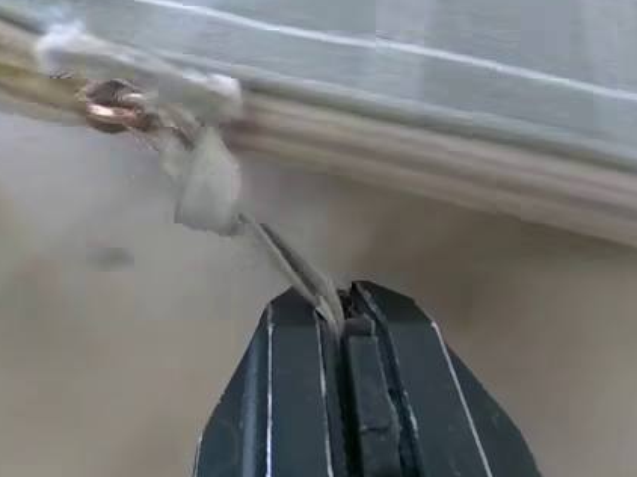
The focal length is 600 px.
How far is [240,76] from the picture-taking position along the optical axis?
0.093m

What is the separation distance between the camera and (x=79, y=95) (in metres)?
0.090

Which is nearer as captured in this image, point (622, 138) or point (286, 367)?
point (286, 367)

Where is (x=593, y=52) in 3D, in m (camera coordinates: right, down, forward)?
(0.050, -0.034, 0.113)

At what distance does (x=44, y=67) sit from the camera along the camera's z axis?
0.089m

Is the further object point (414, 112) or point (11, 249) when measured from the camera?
point (11, 249)

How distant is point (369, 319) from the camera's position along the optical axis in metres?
0.079

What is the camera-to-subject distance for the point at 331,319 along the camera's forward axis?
0.256ft

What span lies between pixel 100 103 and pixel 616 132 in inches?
3.20

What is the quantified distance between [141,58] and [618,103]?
79 millimetres

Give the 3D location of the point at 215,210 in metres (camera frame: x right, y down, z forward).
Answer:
(-0.016, -0.004, 0.089)

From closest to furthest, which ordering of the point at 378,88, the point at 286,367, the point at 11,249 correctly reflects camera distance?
the point at 286,367
the point at 378,88
the point at 11,249

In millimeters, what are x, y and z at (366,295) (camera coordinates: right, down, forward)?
(7, 8, 84)

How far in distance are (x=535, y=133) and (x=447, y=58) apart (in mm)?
22

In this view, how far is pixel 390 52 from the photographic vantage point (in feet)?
0.339

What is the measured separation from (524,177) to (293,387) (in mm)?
46

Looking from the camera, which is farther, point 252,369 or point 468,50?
point 468,50

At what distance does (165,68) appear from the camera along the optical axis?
8.9cm

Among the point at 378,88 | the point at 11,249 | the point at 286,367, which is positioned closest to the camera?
the point at 286,367

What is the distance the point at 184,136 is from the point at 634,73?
3.20 inches

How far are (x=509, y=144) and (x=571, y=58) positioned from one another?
0.105 feet

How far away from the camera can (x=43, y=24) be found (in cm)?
9.3

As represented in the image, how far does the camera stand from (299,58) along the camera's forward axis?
0.100 meters
